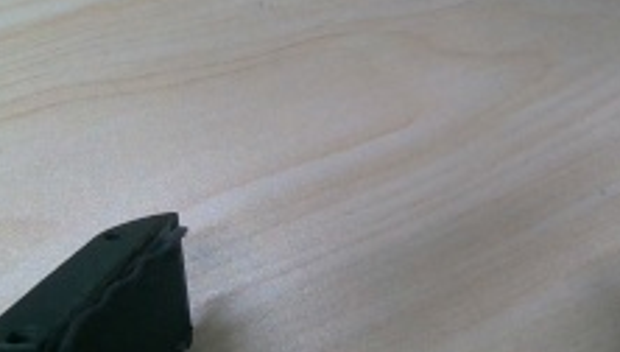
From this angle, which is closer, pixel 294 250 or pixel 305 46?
pixel 294 250

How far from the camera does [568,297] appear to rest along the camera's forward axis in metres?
0.100

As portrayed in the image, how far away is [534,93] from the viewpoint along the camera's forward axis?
4.87 inches

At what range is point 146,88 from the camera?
0.134 metres

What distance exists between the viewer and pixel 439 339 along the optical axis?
0.322ft

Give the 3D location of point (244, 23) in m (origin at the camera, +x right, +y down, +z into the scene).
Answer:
(-0.014, -0.034, 0.142)

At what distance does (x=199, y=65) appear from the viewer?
0.446 ft

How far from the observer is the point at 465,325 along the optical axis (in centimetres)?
9.9

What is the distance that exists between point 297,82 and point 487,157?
43 mm

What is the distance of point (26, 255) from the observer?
115 mm

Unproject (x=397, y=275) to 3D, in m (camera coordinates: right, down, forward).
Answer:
(0.016, 0.018, 0.105)

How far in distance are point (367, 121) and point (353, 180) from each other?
1.4 centimetres

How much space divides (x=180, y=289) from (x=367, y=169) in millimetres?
45

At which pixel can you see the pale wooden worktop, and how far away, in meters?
[347,96], 0.128 meters

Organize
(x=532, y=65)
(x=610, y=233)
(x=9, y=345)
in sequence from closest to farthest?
(x=9, y=345) → (x=610, y=233) → (x=532, y=65)

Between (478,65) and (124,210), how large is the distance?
7.8 centimetres

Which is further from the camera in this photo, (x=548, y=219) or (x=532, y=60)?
(x=532, y=60)

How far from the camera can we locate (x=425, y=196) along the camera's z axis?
0.113m
